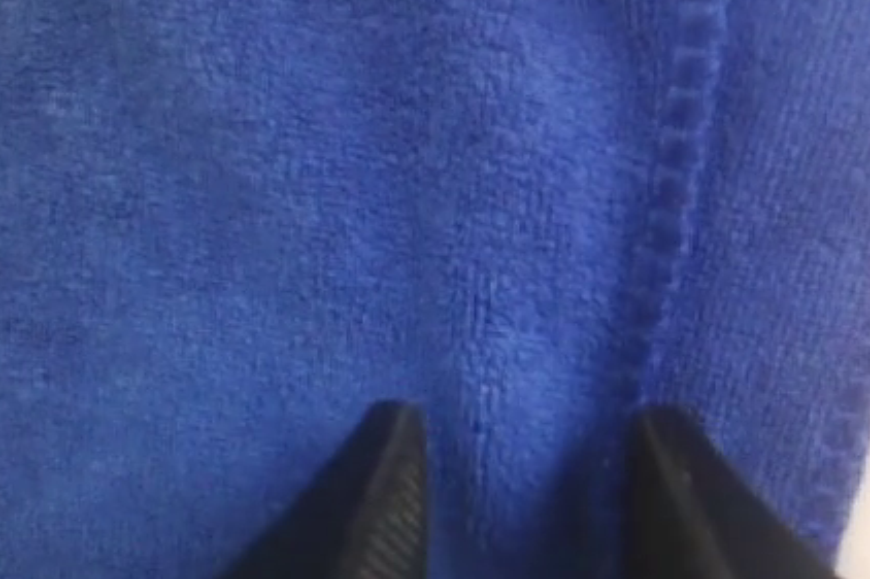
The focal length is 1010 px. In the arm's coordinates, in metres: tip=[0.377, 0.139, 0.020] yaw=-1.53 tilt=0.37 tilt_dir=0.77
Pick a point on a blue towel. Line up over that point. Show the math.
Blue towel: pixel (532, 101)
Spot straight below the gripper: (518, 482)
Offset right in the image ≈ 0.001 m
Offset up in the image ≈ 0.044 m
Image right, in the arm's axes = (cos(yaw), sin(yaw)) = (cos(-1.53), sin(-1.53)) = (0.041, -0.999)
Image up, in the arm's axes = (-sin(yaw), cos(yaw)) = (0.999, 0.041)
Move = offset right × image right + offset up × image up = 0.001 × (0.041, -0.999) + 0.044 × (0.999, 0.041) = (0.044, 0.001) m
Target = tip + move = (0.377, 0.139) + (0.044, 0.001) = (0.421, 0.140) m
Length of the move = √(0.044² + 0.001²) = 0.044 m
Already lined up (within 0.02 m)? 0.044 ≥ 0.02, so no
